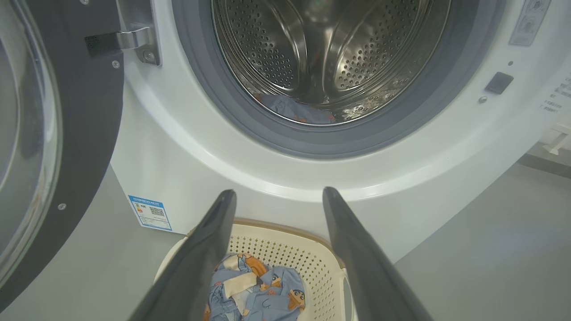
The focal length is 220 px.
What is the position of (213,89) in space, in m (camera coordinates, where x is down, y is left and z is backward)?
(-0.079, 0.083, -0.263)

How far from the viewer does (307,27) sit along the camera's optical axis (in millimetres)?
493

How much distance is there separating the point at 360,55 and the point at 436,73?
0.31m

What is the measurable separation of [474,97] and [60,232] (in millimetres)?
453

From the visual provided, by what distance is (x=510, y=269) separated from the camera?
594 mm

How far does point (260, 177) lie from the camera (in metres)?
0.35

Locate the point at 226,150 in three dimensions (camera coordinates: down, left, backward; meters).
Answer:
(-0.007, 0.083, -0.323)

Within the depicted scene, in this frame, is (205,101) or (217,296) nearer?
(205,101)

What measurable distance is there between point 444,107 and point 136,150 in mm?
407

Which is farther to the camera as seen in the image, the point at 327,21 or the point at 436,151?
the point at 327,21

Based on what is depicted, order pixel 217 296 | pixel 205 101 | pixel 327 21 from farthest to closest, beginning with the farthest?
pixel 327 21
pixel 217 296
pixel 205 101

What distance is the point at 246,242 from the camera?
0.42 m

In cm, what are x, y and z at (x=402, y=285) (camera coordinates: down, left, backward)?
(3.8, -3.5, -6.4)

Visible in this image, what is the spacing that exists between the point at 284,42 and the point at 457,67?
0.36 meters

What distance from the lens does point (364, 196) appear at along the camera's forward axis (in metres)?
0.34

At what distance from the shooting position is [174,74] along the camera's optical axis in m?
0.25

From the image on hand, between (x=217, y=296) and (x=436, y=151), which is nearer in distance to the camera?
(x=436, y=151)

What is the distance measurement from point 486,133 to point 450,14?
5.83 inches

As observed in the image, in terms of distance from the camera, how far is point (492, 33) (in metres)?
0.20

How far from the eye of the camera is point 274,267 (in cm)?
45.6

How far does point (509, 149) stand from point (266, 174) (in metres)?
0.32

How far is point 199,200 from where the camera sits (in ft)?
1.24

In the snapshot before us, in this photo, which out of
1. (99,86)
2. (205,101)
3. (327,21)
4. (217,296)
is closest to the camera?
(99,86)
